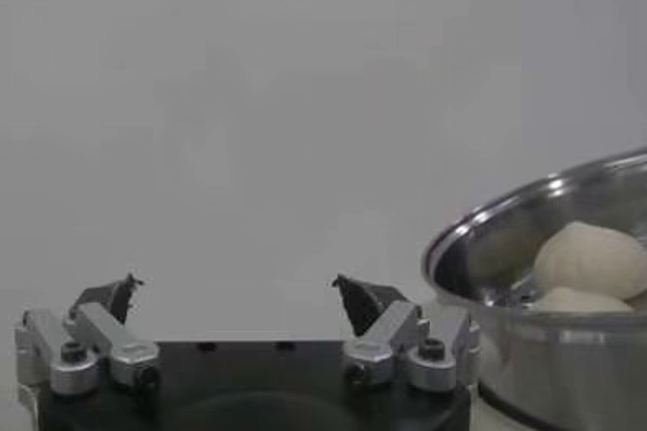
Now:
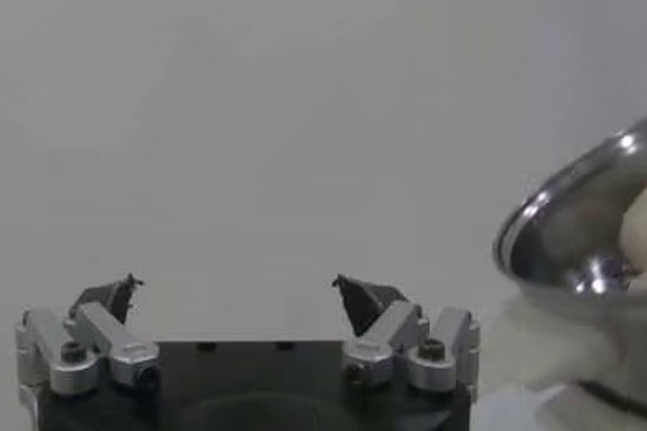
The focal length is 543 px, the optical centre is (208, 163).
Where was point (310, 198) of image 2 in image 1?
[271, 179]
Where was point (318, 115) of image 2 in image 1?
[294, 104]
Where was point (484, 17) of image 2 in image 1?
[465, 43]
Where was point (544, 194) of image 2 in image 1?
[480, 216]
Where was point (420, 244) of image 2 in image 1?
[363, 240]
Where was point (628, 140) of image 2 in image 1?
[557, 183]
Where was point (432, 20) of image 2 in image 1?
[417, 36]
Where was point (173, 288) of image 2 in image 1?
[128, 240]
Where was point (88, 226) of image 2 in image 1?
[56, 166]
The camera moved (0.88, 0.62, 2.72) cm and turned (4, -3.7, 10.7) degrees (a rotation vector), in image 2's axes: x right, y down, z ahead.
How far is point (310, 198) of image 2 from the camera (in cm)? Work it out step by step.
In image 1: (271, 179)
Lens distortion: small
Corrected for the turn = (271, 179) rotated by (-4, 3.7, -10.7) degrees = (312, 202)
Shift in y = 202 - 198 = 4 px, too small to triangulate
Estimated depth ≈ 63.2 cm
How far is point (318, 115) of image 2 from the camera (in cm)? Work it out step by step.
In image 1: (294, 104)
Lens distortion: small
Corrected for the turn = (294, 104) rotated by (-4, 3.7, -10.7) degrees = (320, 123)
Shift in y = 123 - 115 = 8 px, too small to triangulate
Estimated depth ≈ 62.8 cm
